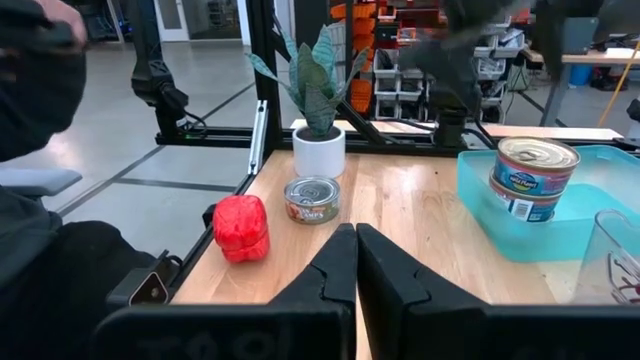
i need the depth for the tin can @ (312, 193)
Roughly is fine.
475 millimetres

How wide is the tin can @ (312, 193), for grasping purposes? Roughly is fine.
79 millimetres

